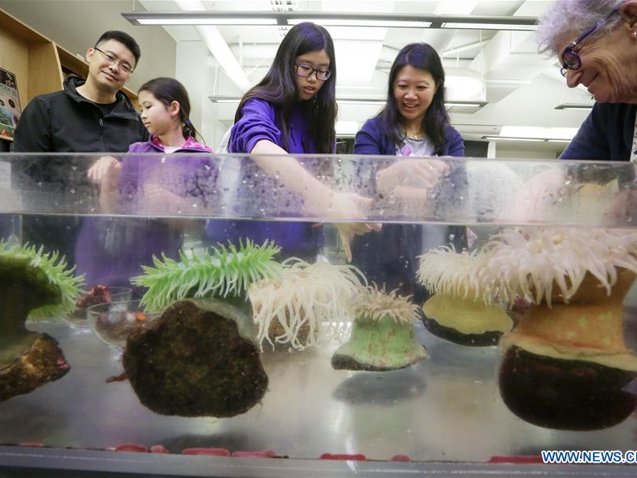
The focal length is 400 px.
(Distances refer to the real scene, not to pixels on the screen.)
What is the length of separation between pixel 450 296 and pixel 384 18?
2.99 m

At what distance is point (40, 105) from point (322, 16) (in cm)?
220

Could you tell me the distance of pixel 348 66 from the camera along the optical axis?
5601 mm

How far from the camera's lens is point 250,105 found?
3.88ft

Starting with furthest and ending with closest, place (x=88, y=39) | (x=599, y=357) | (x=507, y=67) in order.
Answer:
(x=507, y=67)
(x=88, y=39)
(x=599, y=357)

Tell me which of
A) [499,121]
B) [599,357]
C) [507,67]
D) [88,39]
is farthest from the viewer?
[499,121]

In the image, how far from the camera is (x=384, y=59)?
6.43 metres

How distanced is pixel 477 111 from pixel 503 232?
739 centimetres

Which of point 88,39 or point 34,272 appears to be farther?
point 88,39

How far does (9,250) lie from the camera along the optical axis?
0.71 m

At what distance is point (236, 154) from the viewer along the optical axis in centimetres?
68

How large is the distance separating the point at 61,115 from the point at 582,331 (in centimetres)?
193

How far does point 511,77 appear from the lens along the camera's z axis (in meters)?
5.91

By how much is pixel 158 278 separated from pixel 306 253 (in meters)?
0.27

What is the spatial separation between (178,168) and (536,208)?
1.99ft

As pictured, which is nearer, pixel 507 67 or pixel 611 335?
pixel 611 335

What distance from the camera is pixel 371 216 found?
27.4 inches

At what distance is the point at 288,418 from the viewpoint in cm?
69

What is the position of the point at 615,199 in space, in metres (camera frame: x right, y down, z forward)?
(0.48, -0.06, 0.67)

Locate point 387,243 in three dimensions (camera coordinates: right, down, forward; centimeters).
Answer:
(12, 1, 72)

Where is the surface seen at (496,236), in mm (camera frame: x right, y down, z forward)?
(315, -5, 720)

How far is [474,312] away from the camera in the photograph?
31.5 inches
